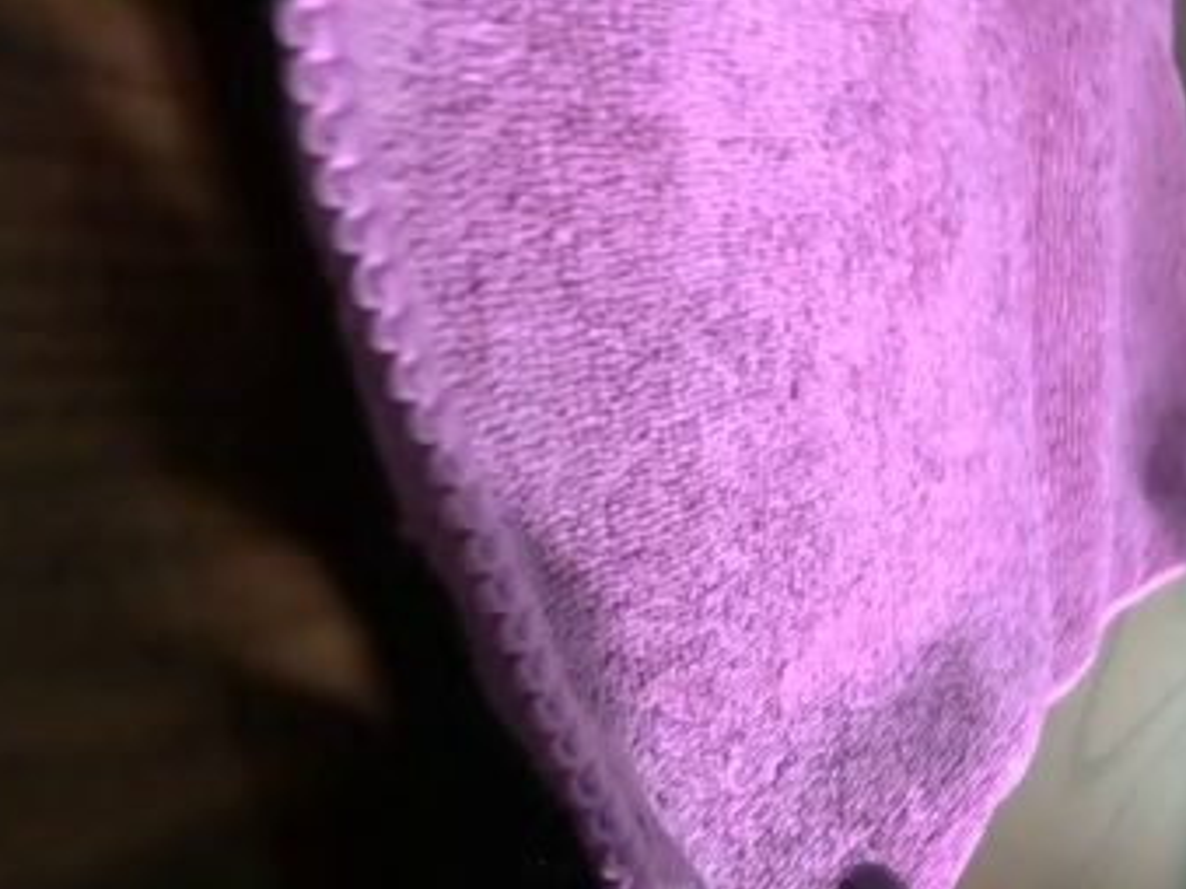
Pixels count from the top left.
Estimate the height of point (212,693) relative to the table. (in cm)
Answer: 0.0 cm
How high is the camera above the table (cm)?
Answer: 7.0 cm
